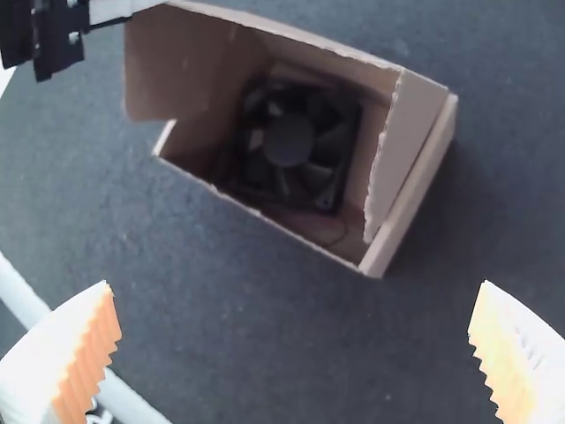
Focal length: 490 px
Q1. Estimate the distance from the camera to the point at [415, 222]. Tell me briefly.
A1. 363 mm or so.

Q2. Farther one, the point at [350, 377] or the point at [34, 198]? Tell me briefly.
A2. Looks like the point at [34, 198].

Q3. Quick one: depth of the point at [335, 341]? Tell me briefly.
A3. Somewhere near 368 mm.

Q4. How far is the point at [415, 222] away from the point at [350, 377]? Tell me briefly.
A4. It's about 130 mm.

